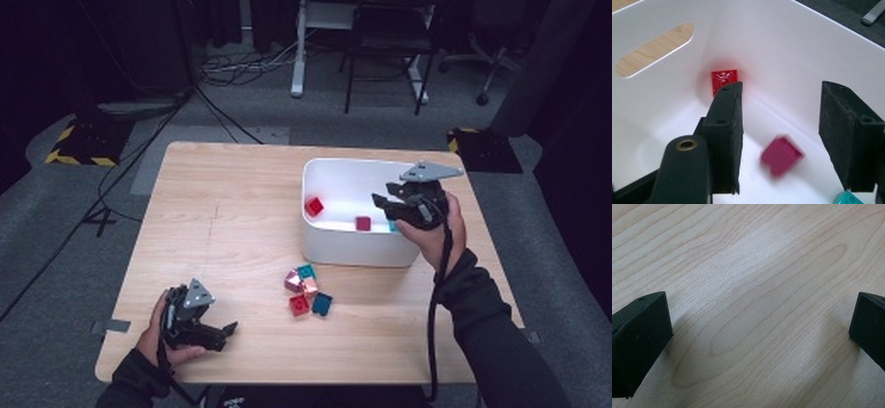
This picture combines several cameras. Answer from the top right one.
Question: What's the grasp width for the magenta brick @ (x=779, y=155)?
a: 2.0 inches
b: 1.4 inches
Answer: b

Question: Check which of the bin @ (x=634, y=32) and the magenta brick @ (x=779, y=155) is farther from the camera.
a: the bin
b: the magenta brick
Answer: b

